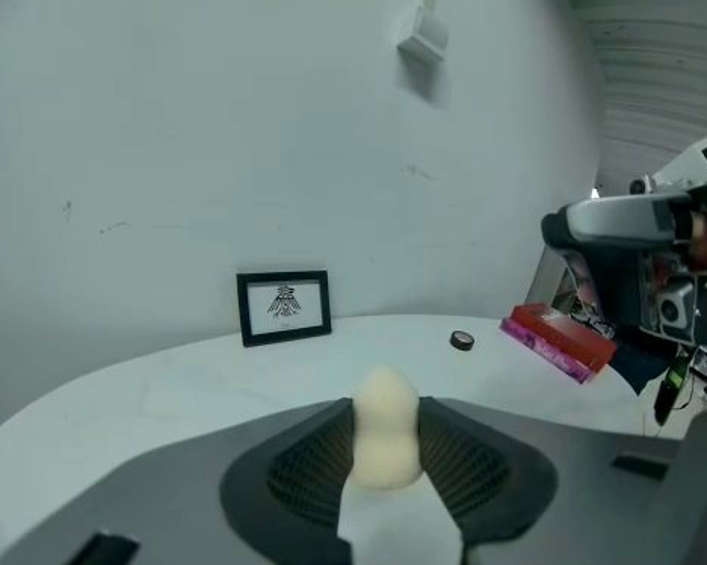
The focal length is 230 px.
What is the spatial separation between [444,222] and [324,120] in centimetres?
35.4

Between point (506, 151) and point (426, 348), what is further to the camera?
point (506, 151)

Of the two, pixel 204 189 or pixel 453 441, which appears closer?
pixel 453 441

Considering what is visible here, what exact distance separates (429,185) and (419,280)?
0.23 m

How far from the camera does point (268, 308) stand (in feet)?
1.20

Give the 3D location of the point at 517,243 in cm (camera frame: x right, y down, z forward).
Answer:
(63.0, -15.6, 74.8)

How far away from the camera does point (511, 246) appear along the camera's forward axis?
28.71 inches

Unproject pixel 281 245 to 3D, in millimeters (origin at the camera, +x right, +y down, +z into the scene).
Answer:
(-117, -60, 366)

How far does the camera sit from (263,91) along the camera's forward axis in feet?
0.87

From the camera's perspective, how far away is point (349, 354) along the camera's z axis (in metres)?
0.37

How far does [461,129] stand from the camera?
17.16 inches

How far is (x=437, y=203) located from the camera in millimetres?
485

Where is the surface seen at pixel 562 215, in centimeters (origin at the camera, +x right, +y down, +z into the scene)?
(12.4, -4.2, 10.2)

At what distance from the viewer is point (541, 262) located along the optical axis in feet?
3.07

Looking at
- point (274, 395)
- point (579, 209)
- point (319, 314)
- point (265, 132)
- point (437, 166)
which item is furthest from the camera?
point (437, 166)

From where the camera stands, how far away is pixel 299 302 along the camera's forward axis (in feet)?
1.28

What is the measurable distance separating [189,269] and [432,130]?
51.2 centimetres

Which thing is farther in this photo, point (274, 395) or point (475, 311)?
point (475, 311)

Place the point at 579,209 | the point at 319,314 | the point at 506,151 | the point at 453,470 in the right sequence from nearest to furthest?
the point at 453,470 < the point at 579,209 < the point at 319,314 < the point at 506,151

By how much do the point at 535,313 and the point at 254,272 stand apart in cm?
63.3

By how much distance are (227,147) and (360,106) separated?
0.722ft

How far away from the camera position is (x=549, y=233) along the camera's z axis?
117 mm

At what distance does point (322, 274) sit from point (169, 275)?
245 millimetres
